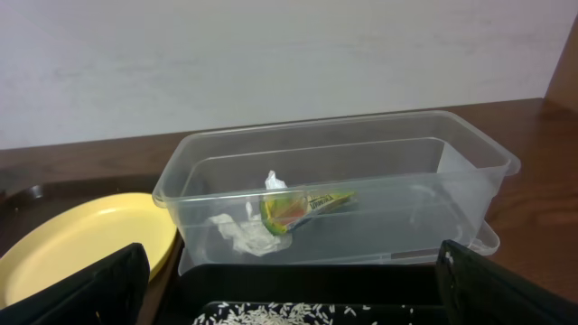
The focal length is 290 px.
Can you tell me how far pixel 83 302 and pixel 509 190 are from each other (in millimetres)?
452

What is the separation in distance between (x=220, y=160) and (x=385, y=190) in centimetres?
19.9

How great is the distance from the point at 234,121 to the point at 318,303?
1.447 feet

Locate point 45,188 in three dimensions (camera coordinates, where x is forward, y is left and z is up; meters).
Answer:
(0.456, 0.379, -0.043)

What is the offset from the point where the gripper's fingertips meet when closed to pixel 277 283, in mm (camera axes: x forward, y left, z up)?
(166, 8, -75)

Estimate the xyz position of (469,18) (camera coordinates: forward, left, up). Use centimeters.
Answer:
(53.4, -33.6, 26.3)

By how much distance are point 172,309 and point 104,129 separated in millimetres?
518

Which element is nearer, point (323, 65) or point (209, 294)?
point (209, 294)

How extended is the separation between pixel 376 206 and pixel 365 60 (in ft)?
1.27

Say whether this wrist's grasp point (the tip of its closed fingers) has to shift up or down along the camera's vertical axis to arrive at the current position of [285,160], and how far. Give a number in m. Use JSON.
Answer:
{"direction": "up", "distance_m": 0.036}

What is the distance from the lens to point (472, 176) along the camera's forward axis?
24.8 centimetres

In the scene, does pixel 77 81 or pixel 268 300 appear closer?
pixel 268 300

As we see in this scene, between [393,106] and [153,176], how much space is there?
0.48m

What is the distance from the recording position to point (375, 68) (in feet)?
1.88

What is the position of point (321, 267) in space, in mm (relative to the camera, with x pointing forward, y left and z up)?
(250, -30, -91)

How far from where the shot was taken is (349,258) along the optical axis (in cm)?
29.5

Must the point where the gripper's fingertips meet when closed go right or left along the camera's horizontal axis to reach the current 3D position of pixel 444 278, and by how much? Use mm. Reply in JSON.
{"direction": "right", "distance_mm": 49}

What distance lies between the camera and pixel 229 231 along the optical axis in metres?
0.27

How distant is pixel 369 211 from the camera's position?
0.27m

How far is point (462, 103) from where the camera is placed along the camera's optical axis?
618mm

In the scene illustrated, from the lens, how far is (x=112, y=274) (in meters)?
0.08

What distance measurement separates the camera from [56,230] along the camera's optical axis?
36.3cm

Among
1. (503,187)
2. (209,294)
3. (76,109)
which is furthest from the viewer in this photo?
(76,109)

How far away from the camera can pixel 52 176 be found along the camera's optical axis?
515mm

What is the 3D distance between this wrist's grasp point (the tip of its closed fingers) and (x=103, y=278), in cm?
5.2

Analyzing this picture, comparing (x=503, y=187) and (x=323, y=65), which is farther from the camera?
(x=323, y=65)

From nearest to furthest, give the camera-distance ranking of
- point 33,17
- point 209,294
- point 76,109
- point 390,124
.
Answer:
point 209,294
point 390,124
point 33,17
point 76,109
